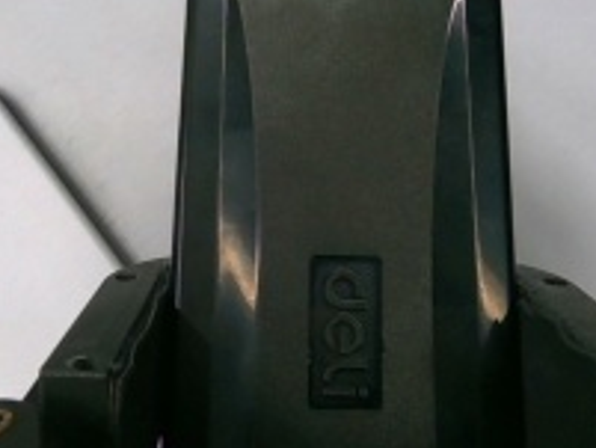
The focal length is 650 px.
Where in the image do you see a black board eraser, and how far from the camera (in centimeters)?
(336, 271), 7.8 centimeters

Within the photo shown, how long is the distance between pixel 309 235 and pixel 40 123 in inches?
5.83

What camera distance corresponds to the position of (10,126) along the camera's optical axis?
19.4 centimetres

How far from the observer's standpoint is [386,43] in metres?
0.086

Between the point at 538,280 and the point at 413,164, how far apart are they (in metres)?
0.024

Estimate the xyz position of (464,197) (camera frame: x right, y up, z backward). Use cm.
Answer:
(2.0, 0.3, -8.1)

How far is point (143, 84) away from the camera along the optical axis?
7.97 inches

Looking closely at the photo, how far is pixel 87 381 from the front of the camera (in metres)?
0.059

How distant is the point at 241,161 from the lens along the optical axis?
81 millimetres

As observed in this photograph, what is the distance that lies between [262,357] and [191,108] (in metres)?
0.033

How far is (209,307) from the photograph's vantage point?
7.7cm

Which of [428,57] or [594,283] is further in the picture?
[594,283]

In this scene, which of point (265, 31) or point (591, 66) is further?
point (591, 66)

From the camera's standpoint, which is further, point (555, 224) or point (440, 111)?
point (555, 224)

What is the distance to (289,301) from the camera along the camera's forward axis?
0.076 m

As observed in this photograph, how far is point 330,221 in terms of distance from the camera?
79 mm

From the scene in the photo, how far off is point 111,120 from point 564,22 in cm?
14.2

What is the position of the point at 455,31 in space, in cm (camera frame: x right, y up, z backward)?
(2.0, 2.5, -8.7)
